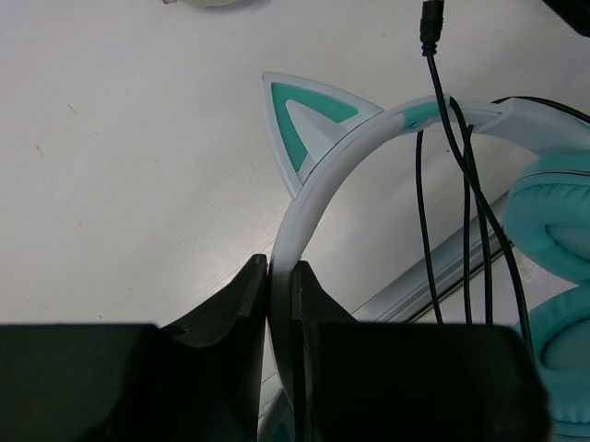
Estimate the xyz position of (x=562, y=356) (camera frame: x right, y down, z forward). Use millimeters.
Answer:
(115, 57, 154)

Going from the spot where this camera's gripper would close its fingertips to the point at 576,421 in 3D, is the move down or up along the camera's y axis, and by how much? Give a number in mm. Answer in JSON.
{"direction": "down", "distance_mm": 60}

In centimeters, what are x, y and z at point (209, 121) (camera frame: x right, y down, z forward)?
(-9.2, -11.2, 39.1)

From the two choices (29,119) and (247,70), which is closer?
(247,70)

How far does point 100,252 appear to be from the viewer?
415mm

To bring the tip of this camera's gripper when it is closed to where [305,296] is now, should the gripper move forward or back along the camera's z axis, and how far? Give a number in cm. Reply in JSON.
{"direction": "back", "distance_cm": 5.0}

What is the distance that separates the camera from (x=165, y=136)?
0.399 metres

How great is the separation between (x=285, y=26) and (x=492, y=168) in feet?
0.835

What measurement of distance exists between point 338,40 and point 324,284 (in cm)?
25.1

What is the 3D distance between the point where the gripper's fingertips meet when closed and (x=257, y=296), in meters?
0.046

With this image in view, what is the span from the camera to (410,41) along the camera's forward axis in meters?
0.355

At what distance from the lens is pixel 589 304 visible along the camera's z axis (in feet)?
0.524

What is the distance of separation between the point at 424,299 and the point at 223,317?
12.40 inches

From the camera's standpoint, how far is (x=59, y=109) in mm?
420

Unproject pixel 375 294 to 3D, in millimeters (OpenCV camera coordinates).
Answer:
(82, 71, 367)

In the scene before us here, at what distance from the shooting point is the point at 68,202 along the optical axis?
0.420m

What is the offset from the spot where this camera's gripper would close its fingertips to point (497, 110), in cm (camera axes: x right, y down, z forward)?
(9.2, -6.5, 0.3)

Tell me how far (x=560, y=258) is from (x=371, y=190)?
0.667 ft

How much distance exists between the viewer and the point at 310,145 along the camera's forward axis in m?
0.142

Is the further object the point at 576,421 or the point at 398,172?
the point at 398,172

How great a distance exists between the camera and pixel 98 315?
0.416 metres

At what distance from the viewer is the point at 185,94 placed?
1.295 ft

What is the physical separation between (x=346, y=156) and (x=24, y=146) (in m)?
0.455

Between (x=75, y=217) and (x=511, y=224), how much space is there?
0.436 m

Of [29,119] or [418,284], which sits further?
[29,119]

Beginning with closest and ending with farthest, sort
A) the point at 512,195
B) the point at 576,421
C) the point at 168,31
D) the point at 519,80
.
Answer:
1. the point at 576,421
2. the point at 512,195
3. the point at 519,80
4. the point at 168,31

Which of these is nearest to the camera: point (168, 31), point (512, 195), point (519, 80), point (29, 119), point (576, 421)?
point (576, 421)
